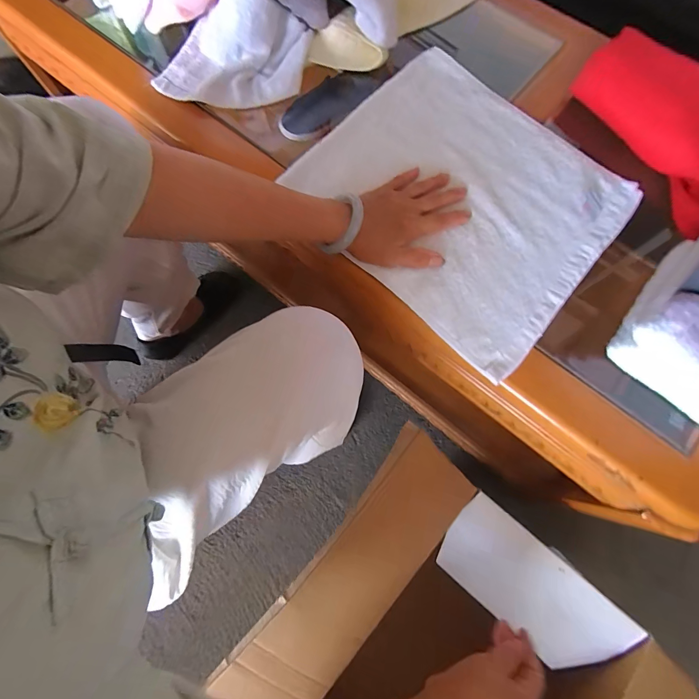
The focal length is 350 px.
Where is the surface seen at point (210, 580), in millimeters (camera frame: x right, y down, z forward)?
(-258, 427, 644)

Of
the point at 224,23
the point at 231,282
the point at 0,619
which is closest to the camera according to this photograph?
the point at 0,619

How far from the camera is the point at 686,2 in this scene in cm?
81.9

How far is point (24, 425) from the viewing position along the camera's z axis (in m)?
0.23

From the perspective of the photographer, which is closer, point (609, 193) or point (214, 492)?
point (214, 492)

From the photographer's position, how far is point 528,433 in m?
0.41

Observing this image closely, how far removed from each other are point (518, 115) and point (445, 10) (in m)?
0.23

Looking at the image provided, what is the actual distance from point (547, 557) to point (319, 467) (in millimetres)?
409

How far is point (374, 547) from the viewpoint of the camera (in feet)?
1.32

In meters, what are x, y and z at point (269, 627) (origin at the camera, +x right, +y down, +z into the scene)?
(-0.086, 0.301, 0.377)

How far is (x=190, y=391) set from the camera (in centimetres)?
32.7

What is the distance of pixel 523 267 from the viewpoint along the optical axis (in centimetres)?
41.1

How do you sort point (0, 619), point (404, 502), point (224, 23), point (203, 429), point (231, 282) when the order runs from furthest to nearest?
point (231, 282) > point (224, 23) > point (404, 502) > point (203, 429) > point (0, 619)

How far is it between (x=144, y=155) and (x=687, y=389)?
21.49 inches

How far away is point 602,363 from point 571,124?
1.181 feet

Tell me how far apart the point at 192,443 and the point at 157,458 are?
3.3cm

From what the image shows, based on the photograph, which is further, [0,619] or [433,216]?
[433,216]

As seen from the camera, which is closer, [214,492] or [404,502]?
[214,492]

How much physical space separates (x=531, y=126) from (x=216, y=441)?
555mm

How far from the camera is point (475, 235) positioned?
0.42 m

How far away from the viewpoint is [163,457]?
0.31m

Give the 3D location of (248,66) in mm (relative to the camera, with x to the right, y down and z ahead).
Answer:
(-141, -397, 487)

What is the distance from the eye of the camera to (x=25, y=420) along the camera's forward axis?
0.766 ft
